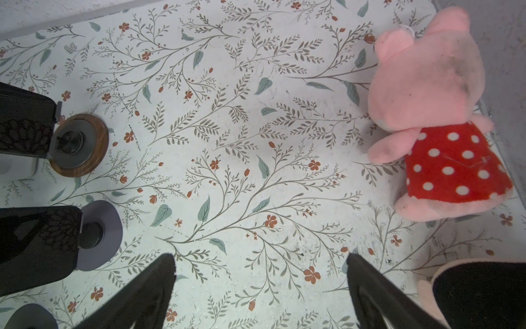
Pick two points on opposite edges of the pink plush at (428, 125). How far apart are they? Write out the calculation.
Real size ~ 18.8 cm
Edge pixels: (405, 27), (451, 216)
Size in pixels = sqrt((451 - 405)**2 + (216 - 27)**2) = 195 px
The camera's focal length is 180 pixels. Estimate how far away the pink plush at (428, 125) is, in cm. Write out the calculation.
Depth = focal length * real size / size in pixels = 180 * 18.8 / 195 = 17.4 cm
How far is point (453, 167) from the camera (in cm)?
17.2
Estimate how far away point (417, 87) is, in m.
0.180
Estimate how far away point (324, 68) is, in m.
0.275
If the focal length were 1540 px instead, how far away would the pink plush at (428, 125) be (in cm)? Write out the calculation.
Depth = focal length * real size / size in pixels = 1540 * 18.8 / 195 = 148.5 cm
